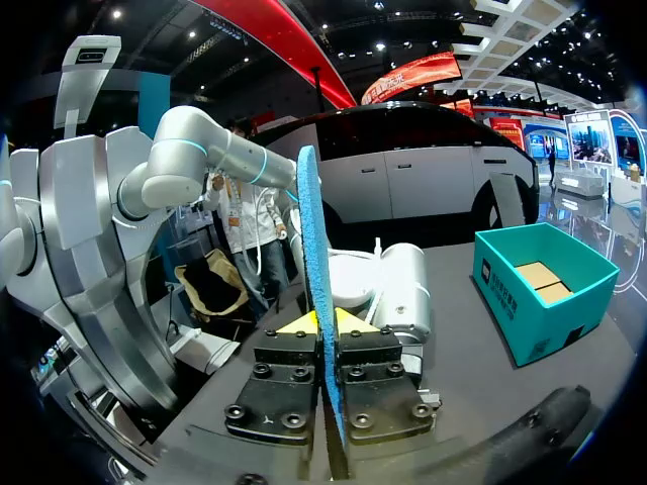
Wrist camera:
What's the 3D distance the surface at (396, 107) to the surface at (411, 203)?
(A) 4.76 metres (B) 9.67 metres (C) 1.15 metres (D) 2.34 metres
(C)

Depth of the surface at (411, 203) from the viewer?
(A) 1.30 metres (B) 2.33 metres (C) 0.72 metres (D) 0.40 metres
(B)

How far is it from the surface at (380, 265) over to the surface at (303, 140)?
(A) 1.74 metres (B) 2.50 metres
(B)

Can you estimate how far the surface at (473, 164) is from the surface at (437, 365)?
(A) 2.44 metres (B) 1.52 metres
(A)

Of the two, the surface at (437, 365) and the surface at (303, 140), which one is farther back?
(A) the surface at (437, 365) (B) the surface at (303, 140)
(B)

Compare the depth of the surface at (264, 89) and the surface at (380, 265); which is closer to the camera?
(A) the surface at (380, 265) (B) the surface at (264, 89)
(A)

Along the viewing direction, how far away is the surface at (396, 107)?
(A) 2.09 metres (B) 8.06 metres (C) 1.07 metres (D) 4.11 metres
(A)

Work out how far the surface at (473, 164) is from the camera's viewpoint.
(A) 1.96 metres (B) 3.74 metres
(A)

